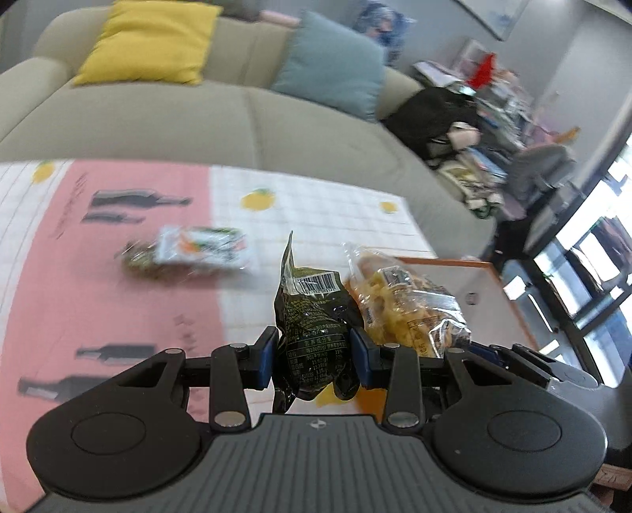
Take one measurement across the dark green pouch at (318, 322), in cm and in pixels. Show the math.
Actual size ≈ 4.2 cm
Edge pixels: (276, 322), (361, 323)
Size in the image = √((361 − 276)² + (323 − 322)²) = 85 px
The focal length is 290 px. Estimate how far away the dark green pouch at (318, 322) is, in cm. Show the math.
Distance from the camera = focal length × actual size ÷ size in the image = 290 × 4.2 ÷ 85 = 14.3 cm
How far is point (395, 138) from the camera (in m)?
1.112
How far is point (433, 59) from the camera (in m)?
1.310
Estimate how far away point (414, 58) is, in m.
1.291
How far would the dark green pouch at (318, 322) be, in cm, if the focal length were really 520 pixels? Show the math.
Distance from the camera = focal length × actual size ÷ size in the image = 520 × 4.2 ÷ 85 = 25.7 cm
